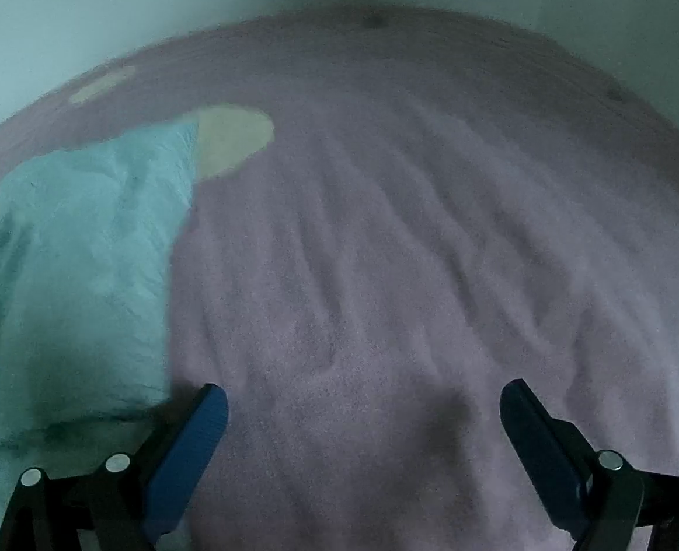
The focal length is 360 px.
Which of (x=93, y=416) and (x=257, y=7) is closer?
(x=93, y=416)

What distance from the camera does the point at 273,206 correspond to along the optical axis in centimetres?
20.8

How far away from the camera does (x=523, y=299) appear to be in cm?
16.1

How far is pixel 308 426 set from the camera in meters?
0.13

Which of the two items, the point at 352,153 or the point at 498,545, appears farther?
the point at 352,153

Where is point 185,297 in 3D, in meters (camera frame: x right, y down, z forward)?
(-0.078, 0.010, 0.171)

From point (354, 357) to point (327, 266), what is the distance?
0.167 ft

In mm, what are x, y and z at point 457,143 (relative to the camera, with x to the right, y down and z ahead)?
(86, -99, 245)

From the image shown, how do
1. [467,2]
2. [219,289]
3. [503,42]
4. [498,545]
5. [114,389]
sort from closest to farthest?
1. [498,545]
2. [114,389]
3. [219,289]
4. [503,42]
5. [467,2]

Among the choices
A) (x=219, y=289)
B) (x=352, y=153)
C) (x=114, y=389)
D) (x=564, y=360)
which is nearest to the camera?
(x=114, y=389)

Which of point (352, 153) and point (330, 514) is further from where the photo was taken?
point (352, 153)

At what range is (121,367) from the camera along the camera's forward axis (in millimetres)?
123

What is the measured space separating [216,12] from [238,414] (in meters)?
0.63

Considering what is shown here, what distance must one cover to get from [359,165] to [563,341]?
0.16 meters

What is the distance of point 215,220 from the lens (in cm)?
20.4

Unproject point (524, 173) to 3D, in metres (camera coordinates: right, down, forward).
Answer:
(0.129, -0.074, 0.224)

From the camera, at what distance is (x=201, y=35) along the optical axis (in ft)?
1.61

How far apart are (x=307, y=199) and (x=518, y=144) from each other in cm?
17.6

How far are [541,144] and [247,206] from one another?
0.23 m

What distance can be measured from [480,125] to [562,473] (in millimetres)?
273

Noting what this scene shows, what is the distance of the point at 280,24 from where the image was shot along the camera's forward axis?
0.49m

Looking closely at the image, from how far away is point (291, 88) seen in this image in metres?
0.31

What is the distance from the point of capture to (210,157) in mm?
246
